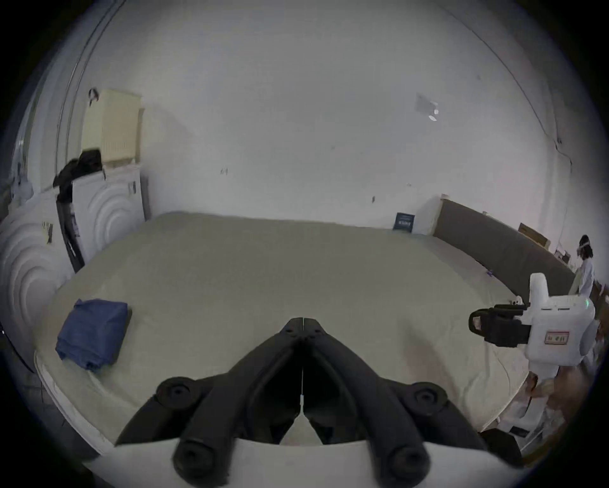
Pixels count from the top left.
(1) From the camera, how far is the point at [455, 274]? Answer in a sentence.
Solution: From the lens, the point at [455, 274] is about 64.3 cm away.
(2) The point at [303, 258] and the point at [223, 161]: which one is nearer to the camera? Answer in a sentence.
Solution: Comparing how far the point at [303, 258] and the point at [223, 161] are from the camera, the nearer is the point at [303, 258].
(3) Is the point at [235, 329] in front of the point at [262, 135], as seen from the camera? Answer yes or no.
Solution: yes
